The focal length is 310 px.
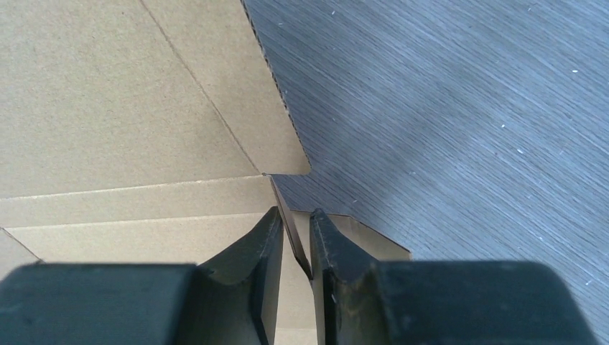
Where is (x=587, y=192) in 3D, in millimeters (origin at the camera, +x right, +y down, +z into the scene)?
(200, 12, 215)

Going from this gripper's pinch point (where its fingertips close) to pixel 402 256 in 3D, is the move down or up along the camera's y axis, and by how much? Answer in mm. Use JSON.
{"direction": "down", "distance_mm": 44}

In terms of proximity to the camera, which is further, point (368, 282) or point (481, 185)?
point (481, 185)

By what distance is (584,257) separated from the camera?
8.54 inches

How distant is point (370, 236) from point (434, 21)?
0.551 ft

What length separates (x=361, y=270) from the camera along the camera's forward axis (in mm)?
76

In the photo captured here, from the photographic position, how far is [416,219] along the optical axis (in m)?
0.24

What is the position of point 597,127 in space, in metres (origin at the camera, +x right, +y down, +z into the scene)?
(0.205, -0.034, 0.212)

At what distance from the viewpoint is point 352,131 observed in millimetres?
241

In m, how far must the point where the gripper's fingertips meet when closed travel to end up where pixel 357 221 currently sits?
0.11

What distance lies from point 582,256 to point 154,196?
286 mm

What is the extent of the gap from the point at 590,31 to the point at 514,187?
0.379ft

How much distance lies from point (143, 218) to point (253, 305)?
144 millimetres

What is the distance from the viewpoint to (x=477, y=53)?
0.22 metres

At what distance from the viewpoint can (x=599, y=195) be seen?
0.21 metres

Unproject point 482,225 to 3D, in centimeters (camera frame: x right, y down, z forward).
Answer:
(13.4, 3.6, 22.8)

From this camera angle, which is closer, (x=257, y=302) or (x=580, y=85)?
(x=257, y=302)

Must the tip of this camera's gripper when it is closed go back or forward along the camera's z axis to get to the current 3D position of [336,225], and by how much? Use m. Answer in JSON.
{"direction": "forward", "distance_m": 0.097}

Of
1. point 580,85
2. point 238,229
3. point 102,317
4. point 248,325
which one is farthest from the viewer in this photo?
point 580,85

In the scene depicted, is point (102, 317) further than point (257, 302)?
No

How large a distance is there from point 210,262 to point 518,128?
0.23 meters

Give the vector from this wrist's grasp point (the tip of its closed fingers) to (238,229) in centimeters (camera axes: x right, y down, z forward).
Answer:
(-3.2, 1.2, 2.7)

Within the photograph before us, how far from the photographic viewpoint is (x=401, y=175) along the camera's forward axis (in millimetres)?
236

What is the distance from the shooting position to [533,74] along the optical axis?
21.7cm

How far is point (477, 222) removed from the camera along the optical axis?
0.749 ft

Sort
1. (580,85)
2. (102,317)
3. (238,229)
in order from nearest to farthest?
(102,317) → (238,229) → (580,85)

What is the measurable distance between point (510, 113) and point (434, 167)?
0.213ft
